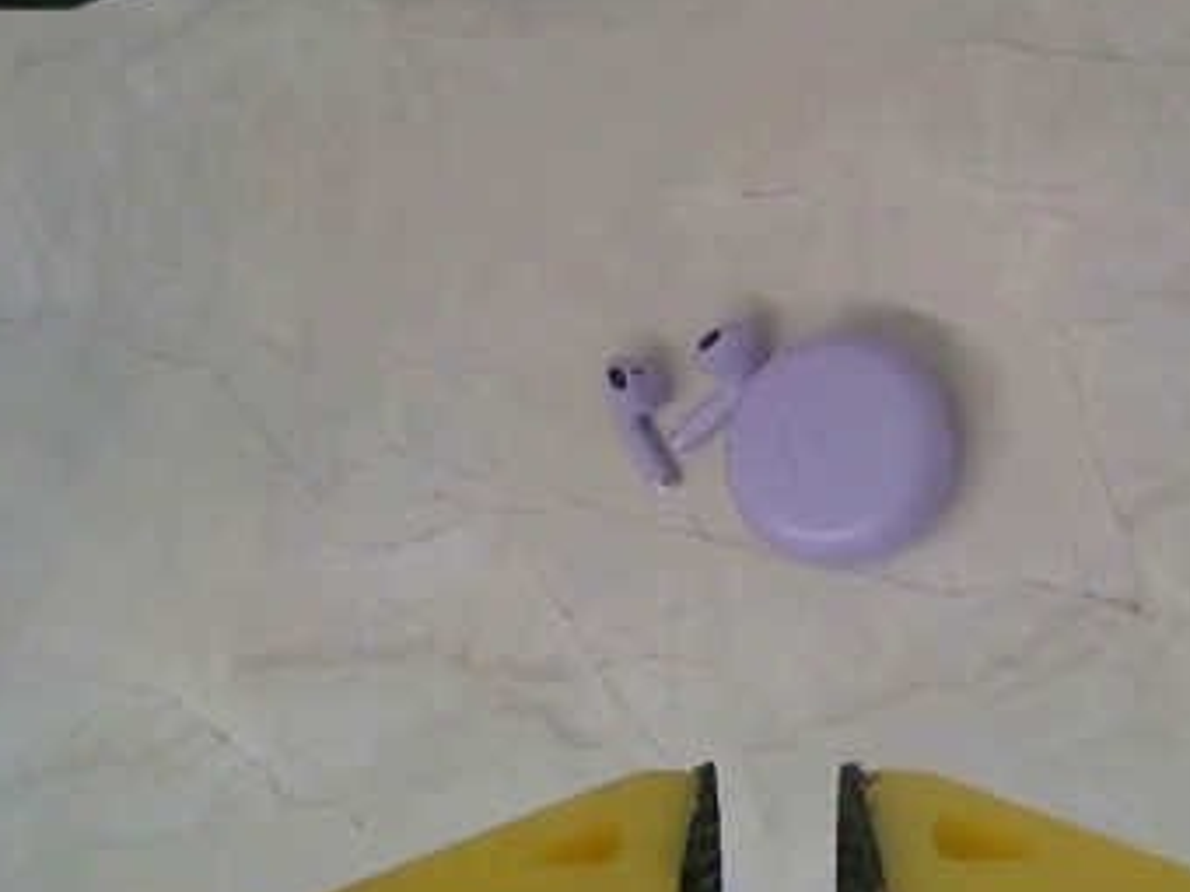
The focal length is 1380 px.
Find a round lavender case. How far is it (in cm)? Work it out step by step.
Position in the image: (845, 439)
Edge pixels: (729, 483), (951, 419)
Apparent size = sqrt((951 - 729)**2 + (483 - 419)**2) = 231 px
Physical size ~ 4.9 cm
Distance from the camera = focal length * physical size / apparent size = 1380 * 4.9 / 231 = 29.3 cm
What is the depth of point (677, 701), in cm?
30.4
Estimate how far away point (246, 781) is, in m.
0.35
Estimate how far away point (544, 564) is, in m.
0.33
